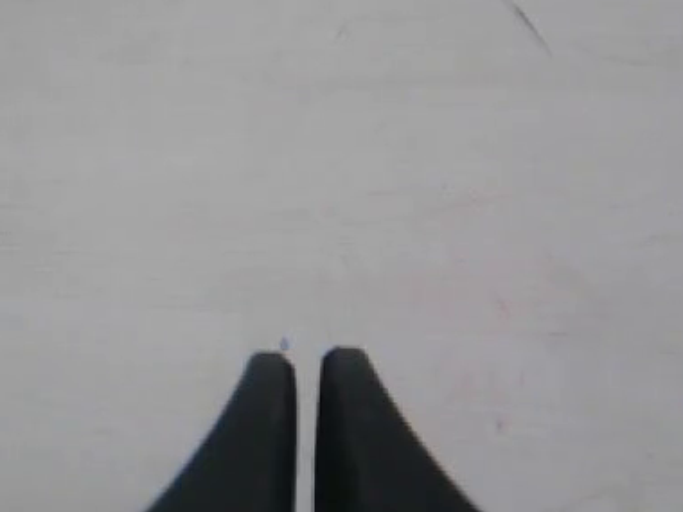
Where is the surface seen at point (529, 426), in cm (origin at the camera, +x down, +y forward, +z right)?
(5.9, 31.9, 6.5)

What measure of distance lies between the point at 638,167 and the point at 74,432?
0.26m

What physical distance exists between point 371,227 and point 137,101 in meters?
0.13

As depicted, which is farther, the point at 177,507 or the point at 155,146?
the point at 155,146

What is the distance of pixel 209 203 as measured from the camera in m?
0.38

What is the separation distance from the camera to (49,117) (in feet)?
1.38

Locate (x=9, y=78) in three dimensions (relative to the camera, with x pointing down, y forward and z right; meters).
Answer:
(-0.089, 0.436, -0.167)

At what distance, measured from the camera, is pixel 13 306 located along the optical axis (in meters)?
0.41

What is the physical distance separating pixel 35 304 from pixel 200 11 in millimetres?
155

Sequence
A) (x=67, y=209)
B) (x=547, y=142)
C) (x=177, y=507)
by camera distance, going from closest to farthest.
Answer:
1. (x=177, y=507)
2. (x=547, y=142)
3. (x=67, y=209)

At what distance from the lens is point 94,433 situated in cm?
38.4

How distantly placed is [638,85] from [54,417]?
10.90 inches

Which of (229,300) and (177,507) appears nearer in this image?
(177,507)

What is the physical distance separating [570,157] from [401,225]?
68 mm

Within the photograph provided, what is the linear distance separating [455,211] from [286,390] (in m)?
0.24

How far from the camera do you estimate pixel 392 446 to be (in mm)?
92

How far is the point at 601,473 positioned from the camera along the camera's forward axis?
30.9 centimetres

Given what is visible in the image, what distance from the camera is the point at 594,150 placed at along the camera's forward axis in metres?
0.32

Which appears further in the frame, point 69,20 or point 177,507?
point 69,20

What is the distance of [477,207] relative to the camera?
33.6cm

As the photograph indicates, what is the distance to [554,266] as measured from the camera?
0.32 m

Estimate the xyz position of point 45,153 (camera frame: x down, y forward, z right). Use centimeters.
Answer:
(-4.9, 41.9, -14.2)

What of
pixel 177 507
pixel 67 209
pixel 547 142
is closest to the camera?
pixel 177 507
